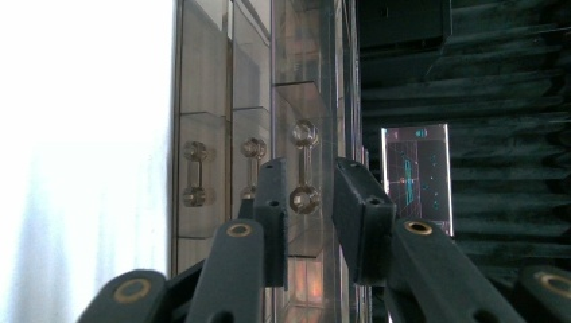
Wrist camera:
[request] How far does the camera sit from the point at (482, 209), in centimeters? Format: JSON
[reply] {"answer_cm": 184.0}
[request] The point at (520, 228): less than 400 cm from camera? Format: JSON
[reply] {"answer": true}
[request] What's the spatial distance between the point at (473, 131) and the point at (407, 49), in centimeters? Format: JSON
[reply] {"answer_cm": 78.4}
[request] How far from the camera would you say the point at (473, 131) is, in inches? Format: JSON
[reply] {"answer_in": 73.8}
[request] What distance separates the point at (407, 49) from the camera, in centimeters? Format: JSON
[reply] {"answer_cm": 151.6}
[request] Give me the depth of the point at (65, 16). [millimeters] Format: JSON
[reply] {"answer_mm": 113}
